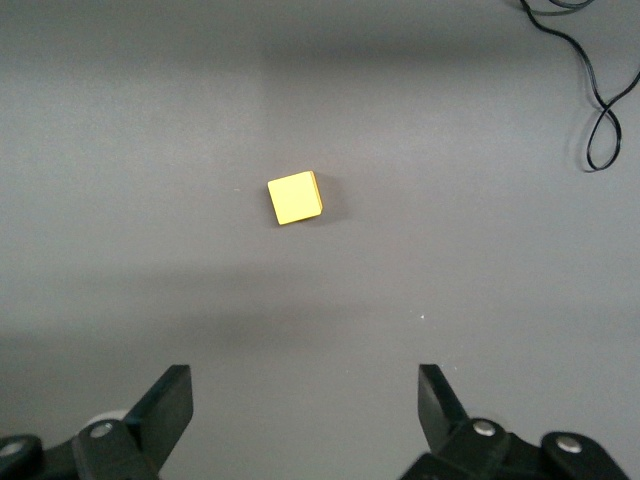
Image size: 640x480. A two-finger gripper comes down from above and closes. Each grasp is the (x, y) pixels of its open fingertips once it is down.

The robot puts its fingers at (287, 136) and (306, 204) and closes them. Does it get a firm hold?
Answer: No

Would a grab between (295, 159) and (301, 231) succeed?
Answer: Yes

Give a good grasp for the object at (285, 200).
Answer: [[269, 204], [326, 188]]

